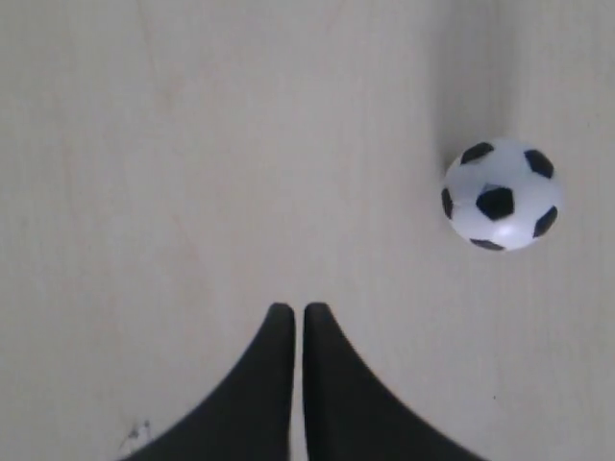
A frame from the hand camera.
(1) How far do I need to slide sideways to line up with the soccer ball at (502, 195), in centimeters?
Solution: right: 5.8 centimeters
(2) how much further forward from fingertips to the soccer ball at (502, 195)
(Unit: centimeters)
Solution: 3.0 centimeters
